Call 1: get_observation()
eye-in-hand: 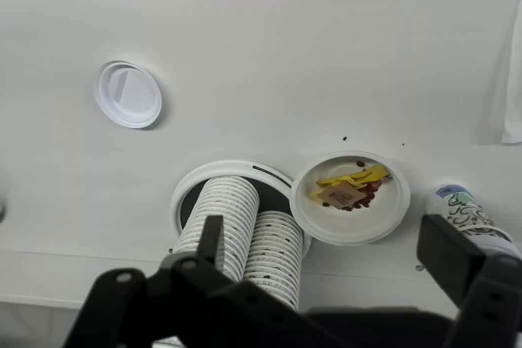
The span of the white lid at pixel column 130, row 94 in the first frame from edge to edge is 93 mm.
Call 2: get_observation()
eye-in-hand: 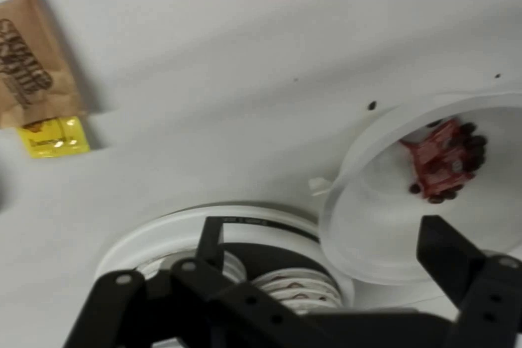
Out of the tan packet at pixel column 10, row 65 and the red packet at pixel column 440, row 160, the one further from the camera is the red packet.
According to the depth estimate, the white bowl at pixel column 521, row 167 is 250 mm from the camera.
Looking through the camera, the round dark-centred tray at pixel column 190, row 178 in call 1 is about 540 mm away.
